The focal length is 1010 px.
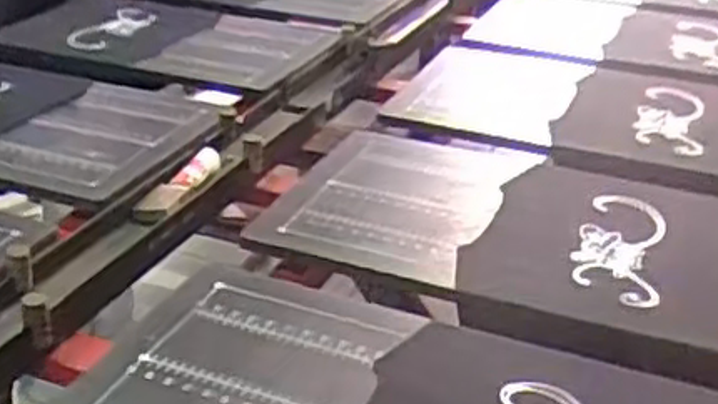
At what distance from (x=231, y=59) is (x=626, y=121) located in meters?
0.727

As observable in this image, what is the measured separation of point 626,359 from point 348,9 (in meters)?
1.820

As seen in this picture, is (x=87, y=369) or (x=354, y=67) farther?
(x=354, y=67)

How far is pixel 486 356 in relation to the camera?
1.042 m

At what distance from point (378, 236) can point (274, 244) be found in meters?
0.133

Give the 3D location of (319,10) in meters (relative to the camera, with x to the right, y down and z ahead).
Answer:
(-0.107, -0.486, 2.654)

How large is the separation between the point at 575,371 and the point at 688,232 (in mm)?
414

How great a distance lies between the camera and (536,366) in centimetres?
102.6

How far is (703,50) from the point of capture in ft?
7.174

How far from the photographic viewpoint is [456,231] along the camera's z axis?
52.57 inches

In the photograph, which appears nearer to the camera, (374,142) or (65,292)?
(65,292)

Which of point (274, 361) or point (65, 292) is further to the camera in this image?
point (65, 292)

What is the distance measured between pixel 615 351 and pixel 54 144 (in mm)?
869

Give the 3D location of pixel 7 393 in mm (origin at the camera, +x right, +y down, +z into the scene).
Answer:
(-353, 191, 969)

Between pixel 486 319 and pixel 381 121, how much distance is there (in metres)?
0.703

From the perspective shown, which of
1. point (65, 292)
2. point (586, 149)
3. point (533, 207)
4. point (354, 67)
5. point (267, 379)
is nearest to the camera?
point (267, 379)

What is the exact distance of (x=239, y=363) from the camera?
0.985 metres

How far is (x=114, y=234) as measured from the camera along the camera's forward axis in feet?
4.032

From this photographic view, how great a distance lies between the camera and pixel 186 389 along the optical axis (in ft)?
3.085

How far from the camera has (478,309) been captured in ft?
3.734

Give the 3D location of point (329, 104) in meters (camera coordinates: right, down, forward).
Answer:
(-0.053, -0.164, 1.745)

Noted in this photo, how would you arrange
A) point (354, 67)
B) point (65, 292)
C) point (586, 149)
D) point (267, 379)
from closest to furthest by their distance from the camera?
point (267, 379) < point (65, 292) < point (586, 149) < point (354, 67)

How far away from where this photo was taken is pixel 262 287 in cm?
115.0
